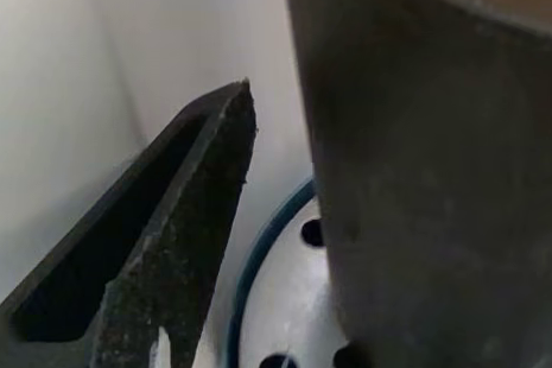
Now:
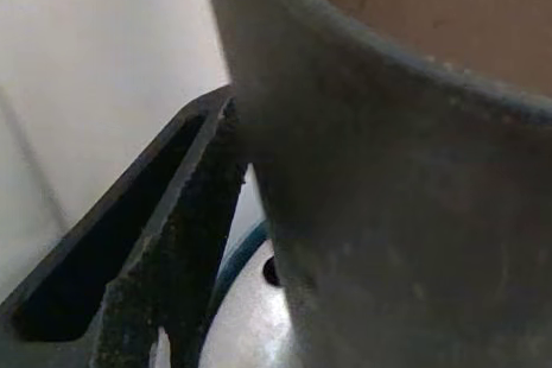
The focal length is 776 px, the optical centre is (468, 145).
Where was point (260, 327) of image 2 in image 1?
[299, 281]
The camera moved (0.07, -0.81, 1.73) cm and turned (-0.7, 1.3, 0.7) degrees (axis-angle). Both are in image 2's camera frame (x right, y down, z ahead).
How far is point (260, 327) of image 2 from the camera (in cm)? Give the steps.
Match in image 1: (299, 281)
Lens distortion: small
Corrected for the turn = (299, 281) rotated by (0.7, -1.3, -0.7) degrees = (282, 274)
Shift in y = 274 - 327 = -53 px
Pixels from centre = 274 - 145 = 129 px
Depth = (focal length * move down - pixels from centre * move ahead) / shift = (776 * (-0.81) - 129 * 1.73) / (-53) = (-628.56 - 223.17) / (-53) = -851.73 / (-53) = 16.1 cm
